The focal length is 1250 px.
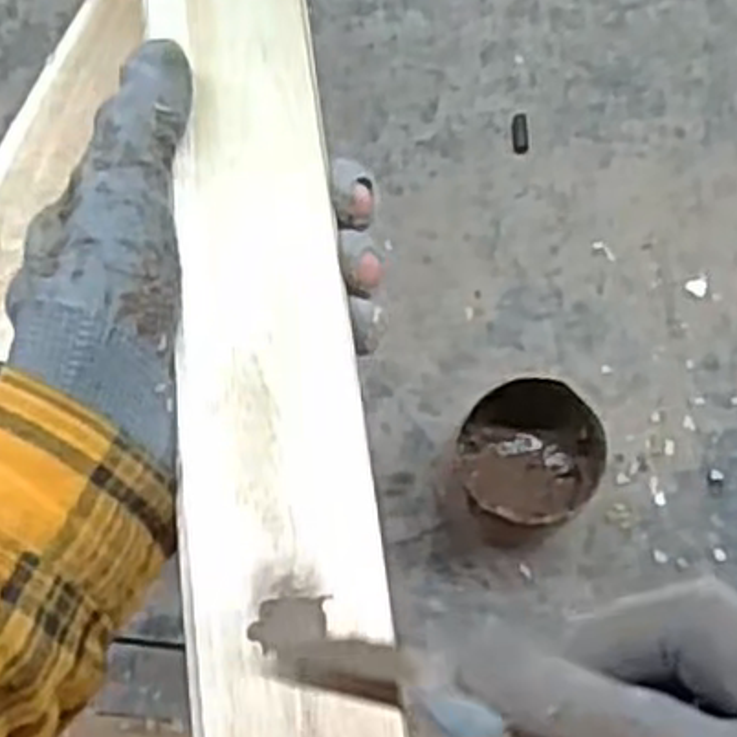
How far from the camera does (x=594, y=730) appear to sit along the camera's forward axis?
278mm

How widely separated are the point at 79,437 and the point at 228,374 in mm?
44

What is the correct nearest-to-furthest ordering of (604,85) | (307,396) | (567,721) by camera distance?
(567,721) < (307,396) < (604,85)

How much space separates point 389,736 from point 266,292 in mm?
117

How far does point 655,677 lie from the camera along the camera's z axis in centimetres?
29.1

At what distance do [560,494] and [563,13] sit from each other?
23.2cm

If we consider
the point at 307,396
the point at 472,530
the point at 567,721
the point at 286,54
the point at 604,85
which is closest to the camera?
the point at 567,721

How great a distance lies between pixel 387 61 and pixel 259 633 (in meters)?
0.33

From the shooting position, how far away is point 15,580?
0.29 metres

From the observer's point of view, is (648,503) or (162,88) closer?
(162,88)

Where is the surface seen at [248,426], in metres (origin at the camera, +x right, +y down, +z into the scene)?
(-0.031, 0.015, 0.316)

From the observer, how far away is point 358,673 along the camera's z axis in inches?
11.70

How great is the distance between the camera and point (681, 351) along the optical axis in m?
0.53

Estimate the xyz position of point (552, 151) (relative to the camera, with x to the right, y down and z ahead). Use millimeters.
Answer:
(80, -96, 553)

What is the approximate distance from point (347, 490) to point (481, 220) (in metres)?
0.25

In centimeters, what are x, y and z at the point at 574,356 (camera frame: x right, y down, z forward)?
(8.5, -0.5, 52.6)

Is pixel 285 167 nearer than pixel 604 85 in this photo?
Yes

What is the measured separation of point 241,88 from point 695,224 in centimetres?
26.4

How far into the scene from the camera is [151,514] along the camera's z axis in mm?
310

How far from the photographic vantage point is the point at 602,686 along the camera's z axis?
0.920 ft

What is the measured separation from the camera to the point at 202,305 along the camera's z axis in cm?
32.5

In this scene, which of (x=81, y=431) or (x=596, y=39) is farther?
(x=596, y=39)

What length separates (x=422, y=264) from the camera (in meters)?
0.53
